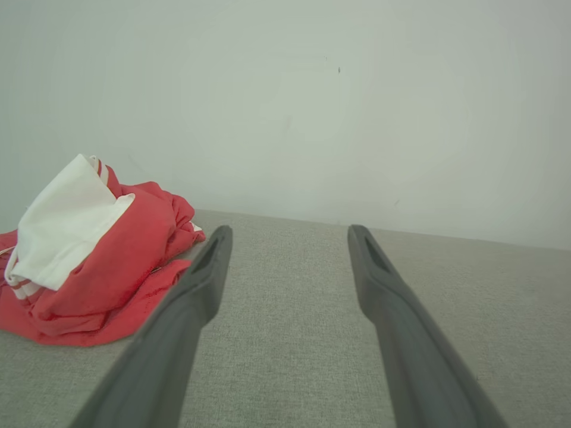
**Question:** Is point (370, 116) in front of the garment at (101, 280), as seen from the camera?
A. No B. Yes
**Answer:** A. No

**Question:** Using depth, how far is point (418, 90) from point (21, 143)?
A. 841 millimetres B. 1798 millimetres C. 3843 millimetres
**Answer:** A. 841 millimetres

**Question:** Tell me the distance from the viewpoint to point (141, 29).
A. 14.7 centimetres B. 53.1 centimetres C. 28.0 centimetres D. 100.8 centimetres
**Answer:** B. 53.1 centimetres

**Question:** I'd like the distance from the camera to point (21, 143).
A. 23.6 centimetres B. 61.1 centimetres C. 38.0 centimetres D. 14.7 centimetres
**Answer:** B. 61.1 centimetres

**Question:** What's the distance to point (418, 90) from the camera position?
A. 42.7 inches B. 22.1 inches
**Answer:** B. 22.1 inches

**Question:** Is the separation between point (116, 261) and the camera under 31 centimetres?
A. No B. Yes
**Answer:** B. Yes

